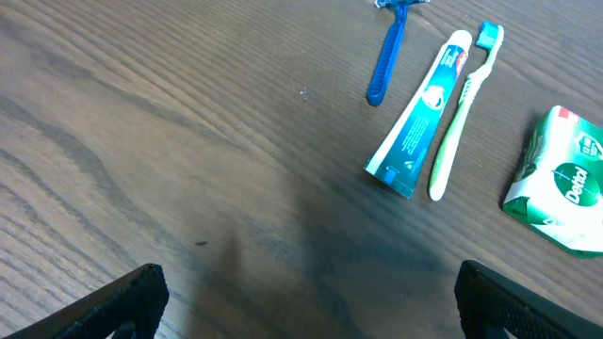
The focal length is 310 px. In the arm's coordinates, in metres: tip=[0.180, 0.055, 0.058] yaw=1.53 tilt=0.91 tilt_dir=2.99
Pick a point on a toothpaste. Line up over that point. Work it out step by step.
Toothpaste: at (394, 165)
Spot straight below the gripper: (281, 293)
Gap right in the image ~ 0.065 m
Gap up in the image ~ 0.075 m
Image right, in the arm's axes = (cos(yaw), sin(yaw)) = (cos(1.53), sin(1.53)) = (0.041, 0.999)
Image up, in the arm's axes = (-sin(yaw), cos(yaw)) = (-0.999, 0.041)
Move = gap right * image right + gap up * image up = 0.065 * (0.041, 0.999) + 0.075 * (-0.999, 0.041) = (-0.072, 0.068) m
New position = tip + move = (0.180, 0.055) + (-0.072, 0.068) = (0.108, 0.123) m
Length of the move = sqrt((-0.072)**2 + 0.068**2) = 0.099 m
Lined up already (within 0.02 m)? 0.099 >= 0.02, so no
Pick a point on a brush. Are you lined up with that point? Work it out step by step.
Brush: at (491, 37)
Spot straight below the gripper: (281, 293)
Gap right in the image ~ 0.165 m
Gap up in the image ~ 0.201 m
Image right, in the arm's axes = (cos(yaw), sin(yaw)) = (cos(1.53), sin(1.53)) = (0.041, 0.999)
Image up, in the arm's axes = (-sin(yaw), cos(yaw)) = (-0.999, 0.041)
Move = gap right * image right + gap up * image up = 0.165 * (0.041, 0.999) + 0.201 * (-0.999, 0.041) = (-0.194, 0.173) m
New position = tip + move = (0.180, 0.055) + (-0.194, 0.173) = (-0.014, 0.228) m
Length of the move = sqrt((-0.194)**2 + 0.173**2) = 0.260 m
Lined up (within 0.02 m)? 0.260 >= 0.02, so no
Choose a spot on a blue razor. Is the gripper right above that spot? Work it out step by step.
Blue razor: at (383, 70)
Spot straight below the gripper: (281, 293)
Gap right in the image ~ 0.068 m
Gap up in the image ~ 0.155 m
Image right, in the arm's axes = (cos(yaw), sin(yaw)) = (cos(1.53), sin(1.53)) = (0.041, 0.999)
Image up, in the arm's axes = (-sin(yaw), cos(yaw)) = (-0.999, 0.041)
Move = gap right * image right + gap up * image up = 0.068 * (0.041, 0.999) + 0.155 * (-0.999, 0.041) = (-0.152, 0.074) m
New position = tip + move = (0.180, 0.055) + (-0.152, 0.074) = (0.028, 0.129) m
Length of the move = sqrt((-0.152)**2 + 0.074**2) = 0.169 m
Lined up (within 0.02 m)? 0.169 >= 0.02, so no
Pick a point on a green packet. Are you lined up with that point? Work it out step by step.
Green packet: at (553, 201)
Spot straight below the gripper: (281, 293)
Gap right in the image ~ 0.151 m
Gap up in the image ~ 0.050 m
Image right, in the arm's axes = (cos(yaw), sin(yaw)) = (cos(1.53), sin(1.53)) = (0.041, 0.999)
Image up, in the arm's axes = (-sin(yaw), cos(yaw)) = (-0.999, 0.041)
Move = gap right * image right + gap up * image up = 0.151 * (0.041, 0.999) + 0.050 * (-0.999, 0.041) = (-0.044, 0.153) m
New position = tip + move = (0.180, 0.055) + (-0.044, 0.153) = (0.136, 0.208) m
Length of the move = sqrt((-0.044)**2 + 0.153**2) = 0.159 m
Lined up (within 0.02 m)? 0.159 >= 0.02, so no
